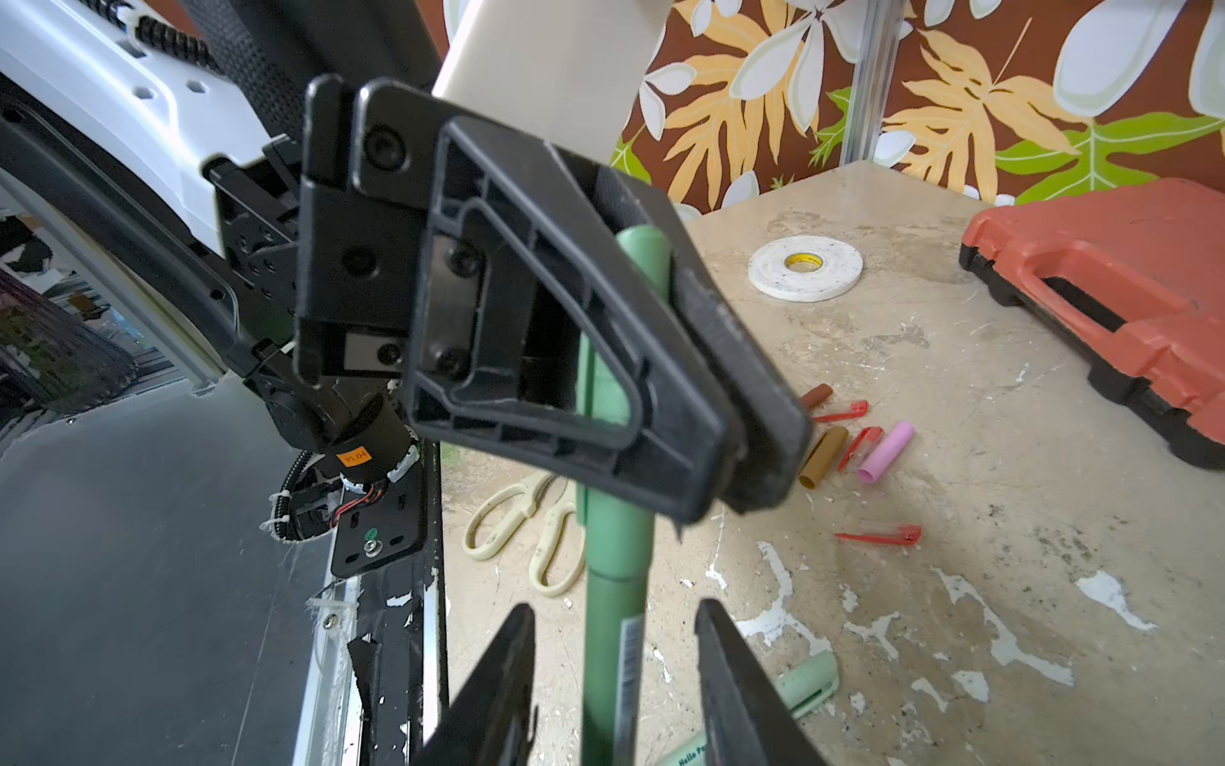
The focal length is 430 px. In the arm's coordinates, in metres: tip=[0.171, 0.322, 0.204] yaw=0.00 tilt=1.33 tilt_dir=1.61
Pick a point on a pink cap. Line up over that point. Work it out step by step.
Pink cap: at (899, 437)
Going straight down, the gripper lands at: (606, 626)
Gap right in the image: about 0.191 m
Gap up in the image: about 0.173 m
Image right, in the arm's axes = (cos(yaw), sin(yaw)) = (cos(0.00), sin(0.00)) = (1.000, 0.000)
Image up, in the arm's axes = (-sin(yaw), cos(yaw)) = (0.000, 1.000)
Move = gap right * image right + gap up * image up = 0.191 * (1.000, 0.000) + 0.173 * (0.000, 1.000) = (0.191, 0.173) m
Target = tip + move = (0.171, 0.322) + (0.191, 0.173) = (0.362, 0.495) m
Distance to move = sqrt(0.191^2 + 0.173^2) = 0.258 m
Lined up to begin with (within 0.02 m)? 0.258 >= 0.02, so no
